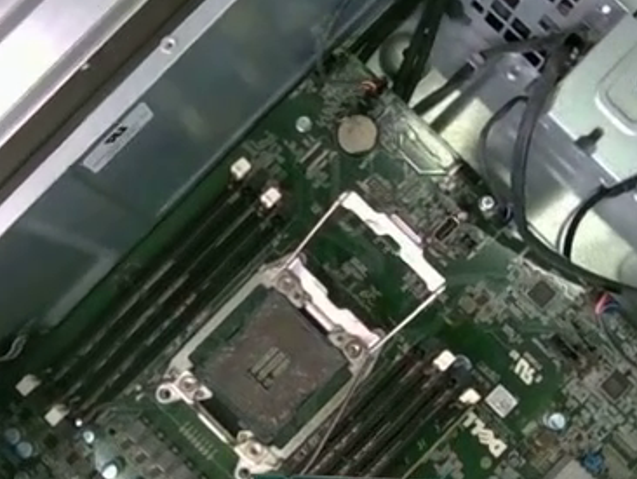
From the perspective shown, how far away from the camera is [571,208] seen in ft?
1.210

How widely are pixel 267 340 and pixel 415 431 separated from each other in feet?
0.281

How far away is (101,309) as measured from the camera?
34.3 centimetres

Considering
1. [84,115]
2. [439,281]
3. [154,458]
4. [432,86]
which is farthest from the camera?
[432,86]

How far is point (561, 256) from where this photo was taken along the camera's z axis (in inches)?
13.51

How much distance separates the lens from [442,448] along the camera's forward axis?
1.109 feet

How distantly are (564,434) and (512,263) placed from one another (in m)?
0.089

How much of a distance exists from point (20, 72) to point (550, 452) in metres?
0.344

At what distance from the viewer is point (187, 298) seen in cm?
34.4

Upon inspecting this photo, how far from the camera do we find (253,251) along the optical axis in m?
0.347

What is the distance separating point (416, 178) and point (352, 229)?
0.042 meters

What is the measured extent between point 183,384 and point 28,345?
8.0cm

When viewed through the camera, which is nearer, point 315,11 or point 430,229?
point 315,11

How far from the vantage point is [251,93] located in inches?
12.39

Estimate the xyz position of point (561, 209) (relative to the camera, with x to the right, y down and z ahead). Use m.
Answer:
(0.128, -0.015, 0.369)

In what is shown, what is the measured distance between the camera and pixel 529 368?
1.129 ft

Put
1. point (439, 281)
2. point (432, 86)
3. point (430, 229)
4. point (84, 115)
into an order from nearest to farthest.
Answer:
1. point (84, 115)
2. point (439, 281)
3. point (430, 229)
4. point (432, 86)

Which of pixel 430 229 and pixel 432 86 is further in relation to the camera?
pixel 432 86

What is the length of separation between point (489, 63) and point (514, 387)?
6.71 inches

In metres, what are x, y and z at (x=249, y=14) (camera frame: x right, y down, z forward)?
(-0.022, -0.073, 0.231)

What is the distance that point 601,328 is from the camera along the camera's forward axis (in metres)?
0.346

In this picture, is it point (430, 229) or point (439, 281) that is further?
point (430, 229)

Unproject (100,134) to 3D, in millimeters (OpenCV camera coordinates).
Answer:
(-64, -30, 203)
